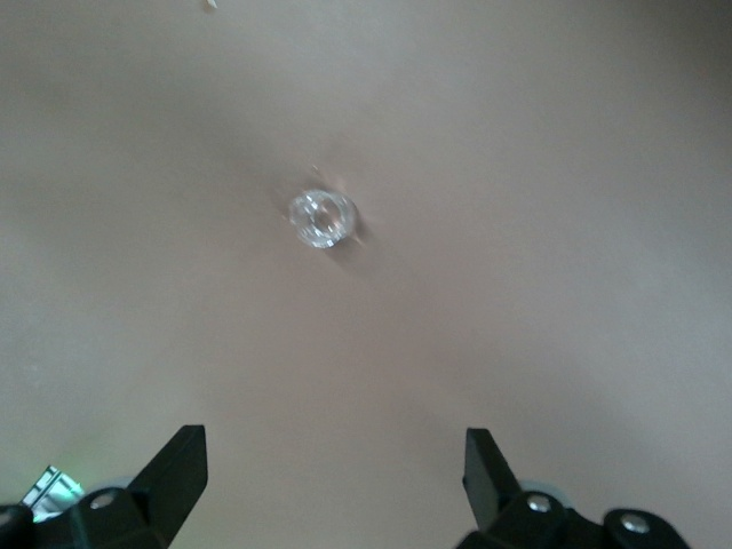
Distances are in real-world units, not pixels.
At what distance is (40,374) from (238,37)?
0.482m

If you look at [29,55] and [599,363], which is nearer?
[599,363]

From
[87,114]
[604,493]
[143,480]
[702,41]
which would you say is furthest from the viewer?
[87,114]

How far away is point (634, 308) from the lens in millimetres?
403

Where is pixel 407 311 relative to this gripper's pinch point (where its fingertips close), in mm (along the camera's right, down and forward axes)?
(50, -24, 282)

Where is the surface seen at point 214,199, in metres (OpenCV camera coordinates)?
(-0.162, -0.081, 0.464)

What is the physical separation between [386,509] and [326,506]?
0.070m

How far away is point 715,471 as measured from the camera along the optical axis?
16.44 inches

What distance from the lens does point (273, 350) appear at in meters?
0.485

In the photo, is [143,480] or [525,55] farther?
[525,55]

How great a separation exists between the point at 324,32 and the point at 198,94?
0.468 ft

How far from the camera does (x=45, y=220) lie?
20.21 inches

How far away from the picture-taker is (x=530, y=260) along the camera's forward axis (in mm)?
413

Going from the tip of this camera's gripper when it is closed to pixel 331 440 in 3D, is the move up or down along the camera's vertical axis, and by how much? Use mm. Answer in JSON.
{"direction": "down", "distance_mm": 124}

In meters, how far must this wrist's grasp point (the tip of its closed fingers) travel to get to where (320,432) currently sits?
0.352

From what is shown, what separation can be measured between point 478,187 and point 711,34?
8.37 inches

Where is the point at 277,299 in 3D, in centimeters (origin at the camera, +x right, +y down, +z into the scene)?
(-9.7, 2.4, 47.2)

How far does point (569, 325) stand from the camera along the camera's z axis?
417mm

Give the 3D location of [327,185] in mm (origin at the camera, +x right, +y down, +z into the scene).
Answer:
(-41, -89, 437)

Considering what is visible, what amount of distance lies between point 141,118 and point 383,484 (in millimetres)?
475

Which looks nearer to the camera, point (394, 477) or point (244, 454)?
point (394, 477)

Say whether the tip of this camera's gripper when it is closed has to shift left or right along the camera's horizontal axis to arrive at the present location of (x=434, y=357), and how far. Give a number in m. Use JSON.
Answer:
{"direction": "right", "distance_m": 0.077}

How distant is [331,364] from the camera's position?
1.555ft

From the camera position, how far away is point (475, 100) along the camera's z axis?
0.395m

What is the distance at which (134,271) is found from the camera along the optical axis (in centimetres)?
50.2

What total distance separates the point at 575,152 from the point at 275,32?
300mm

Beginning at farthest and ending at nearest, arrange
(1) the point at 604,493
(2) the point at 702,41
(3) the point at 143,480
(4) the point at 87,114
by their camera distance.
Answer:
(4) the point at 87,114 > (1) the point at 604,493 > (2) the point at 702,41 > (3) the point at 143,480
